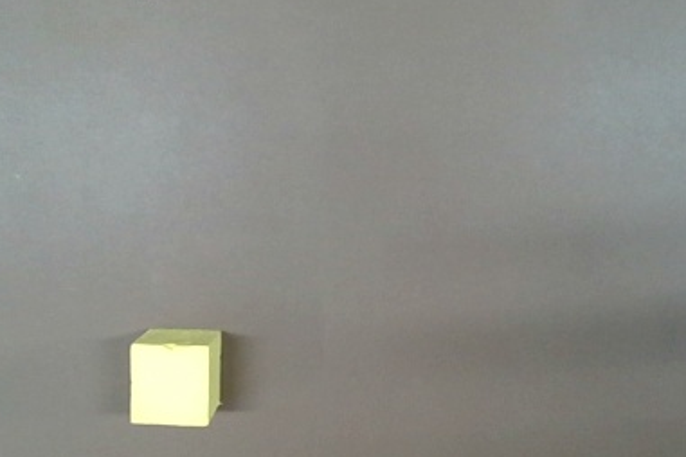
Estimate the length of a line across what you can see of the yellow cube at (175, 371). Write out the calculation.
Real size ≈ 7.4 cm
Opposite edges: (175, 330), (175, 425)
Size in the image = 425 − 330 = 95 px
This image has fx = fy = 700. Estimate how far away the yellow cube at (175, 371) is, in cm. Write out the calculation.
Distance from the camera = focal length × real size / size in the image = 700 × 7.4 / 95 = 54.5 cm
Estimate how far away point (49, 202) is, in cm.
56.6
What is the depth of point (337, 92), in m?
0.554
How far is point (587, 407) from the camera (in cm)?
58.6
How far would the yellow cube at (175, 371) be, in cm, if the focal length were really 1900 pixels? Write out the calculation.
Distance from the camera = focal length × real size / size in the image = 1900 × 7.4 / 95 = 148.0 cm
